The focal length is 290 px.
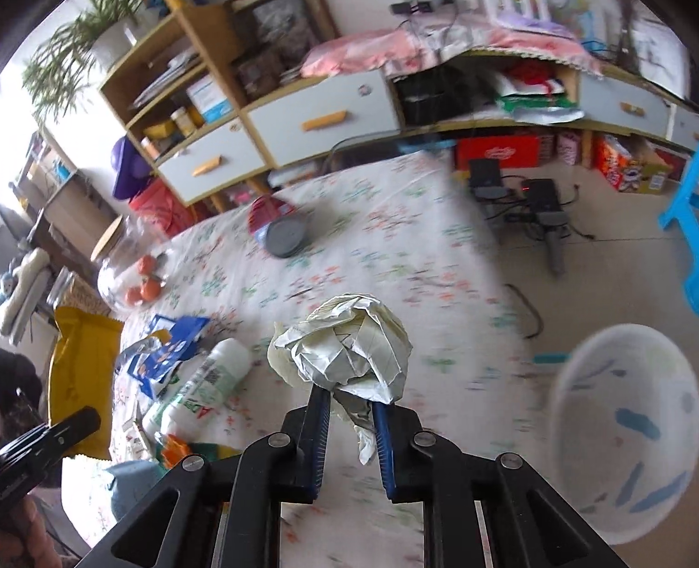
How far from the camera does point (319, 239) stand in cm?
31.6

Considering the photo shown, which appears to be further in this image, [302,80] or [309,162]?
[309,162]

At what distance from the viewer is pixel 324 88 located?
58.0cm

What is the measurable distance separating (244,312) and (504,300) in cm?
25.3

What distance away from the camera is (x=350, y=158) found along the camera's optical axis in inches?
31.32

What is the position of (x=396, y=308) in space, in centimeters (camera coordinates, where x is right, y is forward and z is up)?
(3.8, 23.2, -2.0)

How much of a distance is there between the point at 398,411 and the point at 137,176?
3.841 ft

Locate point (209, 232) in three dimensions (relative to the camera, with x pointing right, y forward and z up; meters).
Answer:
(-0.224, 0.414, 0.087)

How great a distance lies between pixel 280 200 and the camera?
33.2 centimetres

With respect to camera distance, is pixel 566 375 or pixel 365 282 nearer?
pixel 566 375

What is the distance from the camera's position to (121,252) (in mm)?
315

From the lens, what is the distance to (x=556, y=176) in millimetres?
693

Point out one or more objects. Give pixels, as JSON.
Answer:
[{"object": "white bin", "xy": [627, 432]}]

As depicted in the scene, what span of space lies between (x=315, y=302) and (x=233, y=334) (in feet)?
0.315

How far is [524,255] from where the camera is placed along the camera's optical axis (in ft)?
1.898

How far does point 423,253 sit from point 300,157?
0.633 m

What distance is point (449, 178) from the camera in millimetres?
321

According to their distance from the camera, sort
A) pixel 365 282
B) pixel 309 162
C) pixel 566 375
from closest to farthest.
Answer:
pixel 566 375
pixel 365 282
pixel 309 162
